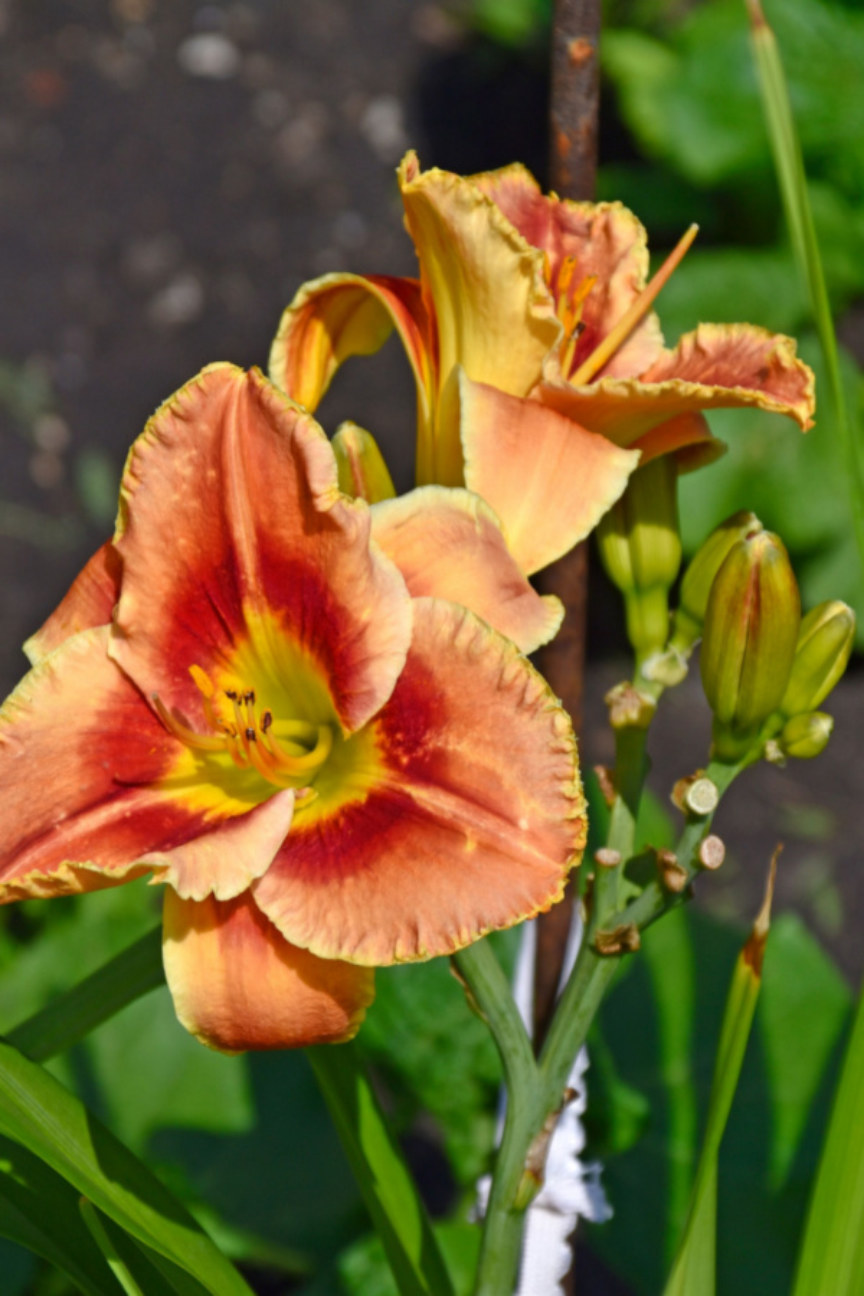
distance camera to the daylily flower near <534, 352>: 386 mm.
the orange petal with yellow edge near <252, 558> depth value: 367 mm.
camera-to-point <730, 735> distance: 383 mm.
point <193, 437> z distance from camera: 358 mm.
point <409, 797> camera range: 353 mm.
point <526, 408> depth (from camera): 376 mm.
